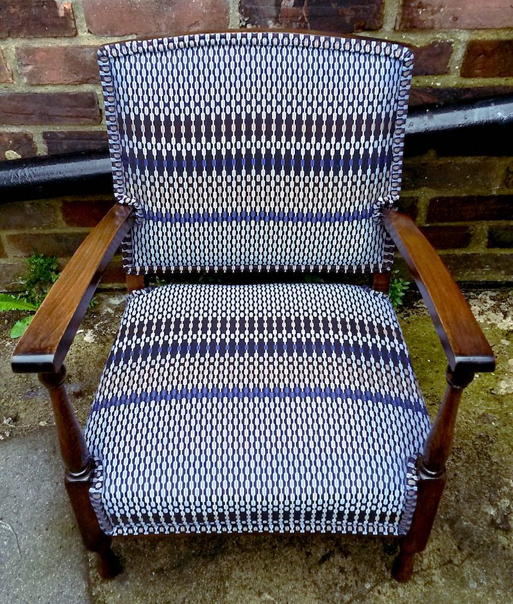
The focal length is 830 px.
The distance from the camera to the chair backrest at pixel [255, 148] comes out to 116.2 cm.
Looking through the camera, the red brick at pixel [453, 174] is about 150.6 cm away.
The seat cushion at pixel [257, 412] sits 105.5 cm from the camera.
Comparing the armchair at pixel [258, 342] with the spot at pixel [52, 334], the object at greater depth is the armchair at pixel [258, 342].
